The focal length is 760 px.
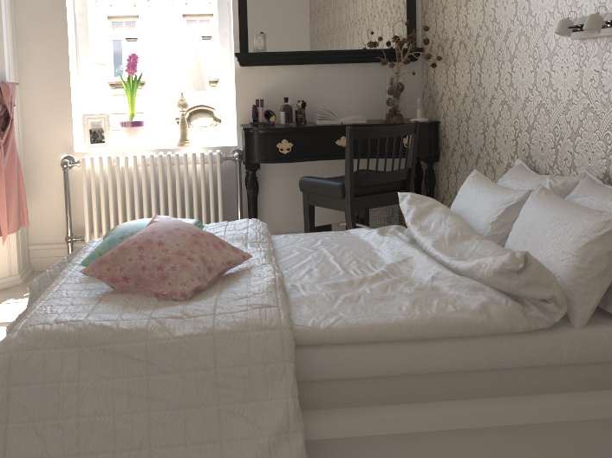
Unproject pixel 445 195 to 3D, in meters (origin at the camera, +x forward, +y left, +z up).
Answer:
(4.26, -0.77, 0.19)

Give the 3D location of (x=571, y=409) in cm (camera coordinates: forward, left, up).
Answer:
(196, -65, -44)

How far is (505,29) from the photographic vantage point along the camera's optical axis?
10.7ft

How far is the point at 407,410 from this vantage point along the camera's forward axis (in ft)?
6.36

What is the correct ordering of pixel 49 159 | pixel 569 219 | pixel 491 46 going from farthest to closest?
pixel 49 159 > pixel 491 46 > pixel 569 219

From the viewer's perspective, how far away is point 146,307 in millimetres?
2033

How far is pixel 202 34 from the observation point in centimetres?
459

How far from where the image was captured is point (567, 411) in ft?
6.42

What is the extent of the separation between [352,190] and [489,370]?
1693 mm

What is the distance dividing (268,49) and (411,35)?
2.86ft

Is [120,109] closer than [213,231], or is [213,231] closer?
[213,231]

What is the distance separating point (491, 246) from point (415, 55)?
2.37m

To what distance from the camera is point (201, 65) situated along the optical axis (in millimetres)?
4387

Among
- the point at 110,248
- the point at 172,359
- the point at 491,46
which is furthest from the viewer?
the point at 491,46

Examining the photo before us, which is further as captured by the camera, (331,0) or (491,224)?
(331,0)

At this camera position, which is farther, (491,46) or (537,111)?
(491,46)

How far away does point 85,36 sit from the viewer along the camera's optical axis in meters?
4.50

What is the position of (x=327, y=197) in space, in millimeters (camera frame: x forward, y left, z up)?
(3745, -103, 154)

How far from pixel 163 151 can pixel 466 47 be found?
184 centimetres

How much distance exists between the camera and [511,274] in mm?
2025

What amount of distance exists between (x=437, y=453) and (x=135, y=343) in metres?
0.79

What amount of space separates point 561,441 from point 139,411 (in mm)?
1051

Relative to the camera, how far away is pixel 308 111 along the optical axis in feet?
14.8
